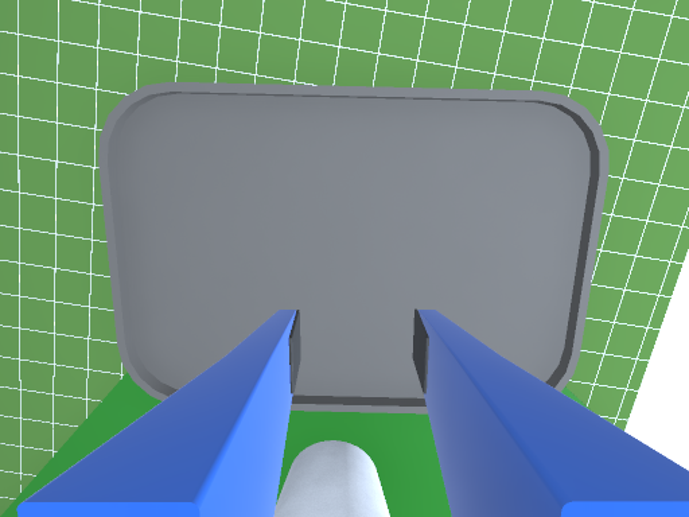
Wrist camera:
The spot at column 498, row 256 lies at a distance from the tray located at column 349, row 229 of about seven centimetres.
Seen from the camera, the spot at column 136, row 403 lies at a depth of twenty-five centimetres.
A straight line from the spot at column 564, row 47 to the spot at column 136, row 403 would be twenty-seven centimetres long.
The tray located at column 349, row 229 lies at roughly twenty-two centimetres from the camera.
